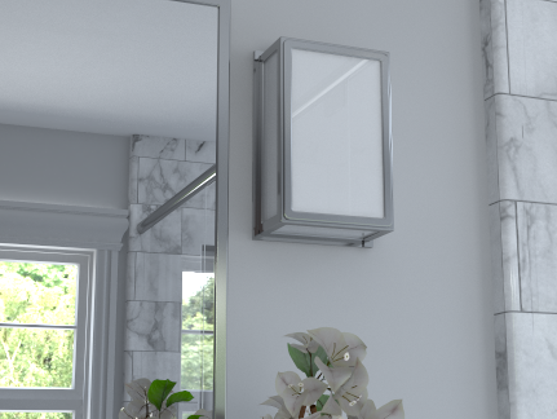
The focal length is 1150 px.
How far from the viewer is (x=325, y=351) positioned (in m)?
1.10

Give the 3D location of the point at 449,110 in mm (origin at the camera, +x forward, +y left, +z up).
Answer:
(1690, -254, 147)

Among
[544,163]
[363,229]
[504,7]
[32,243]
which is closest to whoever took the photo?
[32,243]

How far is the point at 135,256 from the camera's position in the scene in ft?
4.75

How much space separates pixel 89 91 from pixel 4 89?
4.2 inches

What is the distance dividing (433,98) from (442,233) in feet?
0.66

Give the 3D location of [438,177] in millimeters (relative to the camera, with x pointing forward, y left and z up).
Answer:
(1660, -234, 46)

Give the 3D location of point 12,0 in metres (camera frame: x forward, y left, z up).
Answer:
(1.46, 0.34, 0.26)

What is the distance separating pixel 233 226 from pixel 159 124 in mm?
167

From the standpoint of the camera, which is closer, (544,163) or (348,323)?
(348,323)

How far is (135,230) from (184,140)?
14cm

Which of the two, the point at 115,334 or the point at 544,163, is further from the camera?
the point at 544,163

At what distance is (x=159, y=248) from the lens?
1460mm

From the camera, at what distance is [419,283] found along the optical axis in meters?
1.61

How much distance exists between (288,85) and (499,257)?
0.41 meters

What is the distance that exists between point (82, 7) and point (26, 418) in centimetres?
52

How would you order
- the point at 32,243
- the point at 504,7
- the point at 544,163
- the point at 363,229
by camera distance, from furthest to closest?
the point at 544,163, the point at 504,7, the point at 363,229, the point at 32,243

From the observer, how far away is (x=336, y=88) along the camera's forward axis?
60.1 inches

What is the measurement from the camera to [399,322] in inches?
62.5

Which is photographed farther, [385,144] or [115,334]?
[385,144]

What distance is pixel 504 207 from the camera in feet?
5.40

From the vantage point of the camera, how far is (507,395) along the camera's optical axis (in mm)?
1595

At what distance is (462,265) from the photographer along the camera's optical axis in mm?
1643
